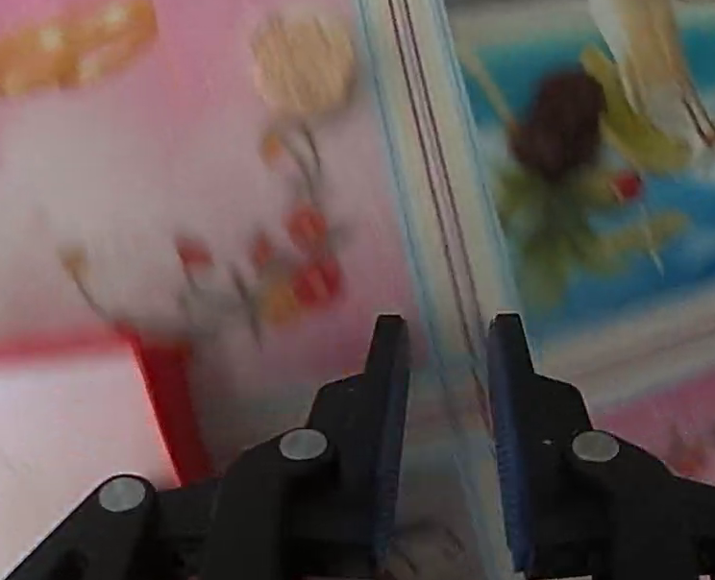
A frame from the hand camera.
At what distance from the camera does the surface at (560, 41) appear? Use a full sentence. The distance from the camera to the surface at (560, 41) is 13.4 cm.
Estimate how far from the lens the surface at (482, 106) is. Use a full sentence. The camera is separated from the surface at (482, 106) by 13.4 cm.
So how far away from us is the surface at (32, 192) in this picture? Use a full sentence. The picture puts the surface at (32, 192) at a depth of 13.3 cm.
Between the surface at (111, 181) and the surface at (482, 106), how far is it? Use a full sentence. The direct distance between the surface at (482, 106) and the surface at (111, 181) works out to 9.2 cm.
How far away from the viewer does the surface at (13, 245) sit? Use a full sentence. In this image, the depth of the surface at (13, 245) is roughly 13.3 cm.
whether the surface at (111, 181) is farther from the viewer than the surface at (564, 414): Yes
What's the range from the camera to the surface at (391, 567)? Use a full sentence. Measured from the camera, the surface at (391, 567) is 13.0 cm away.
